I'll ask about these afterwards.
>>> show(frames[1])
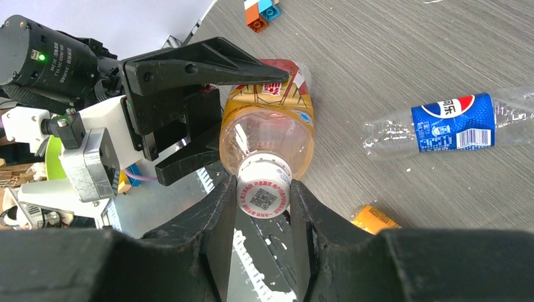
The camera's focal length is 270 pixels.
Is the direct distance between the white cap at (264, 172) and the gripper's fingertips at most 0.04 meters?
Yes.
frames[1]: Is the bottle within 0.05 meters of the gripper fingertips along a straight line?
Yes.
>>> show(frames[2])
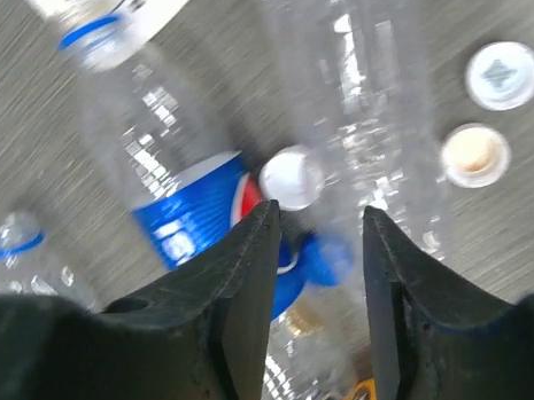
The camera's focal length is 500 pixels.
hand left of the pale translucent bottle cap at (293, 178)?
No.
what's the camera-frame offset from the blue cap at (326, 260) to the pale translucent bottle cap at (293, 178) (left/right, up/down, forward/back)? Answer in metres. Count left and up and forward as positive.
+0.017, +0.045, -0.014
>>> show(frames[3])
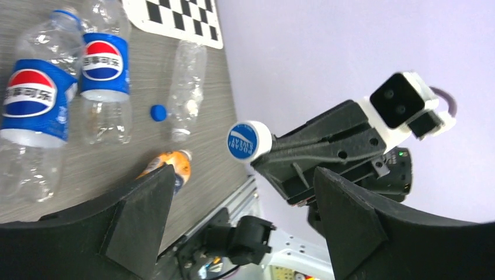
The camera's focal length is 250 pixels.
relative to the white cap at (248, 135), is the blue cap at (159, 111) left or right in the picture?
left
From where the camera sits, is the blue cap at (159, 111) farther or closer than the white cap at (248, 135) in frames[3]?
farther
